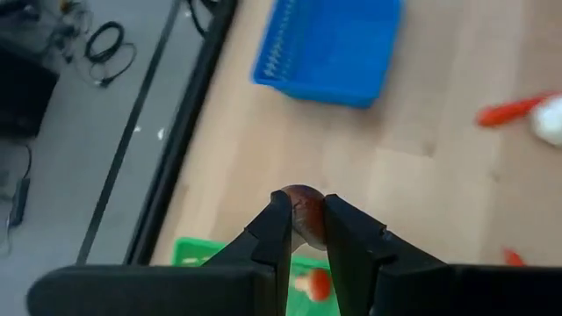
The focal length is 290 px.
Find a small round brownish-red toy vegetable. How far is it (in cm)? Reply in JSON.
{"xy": [302, 209], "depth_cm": 10.5}
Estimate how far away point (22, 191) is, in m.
1.726
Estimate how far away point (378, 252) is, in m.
0.063
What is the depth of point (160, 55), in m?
1.585
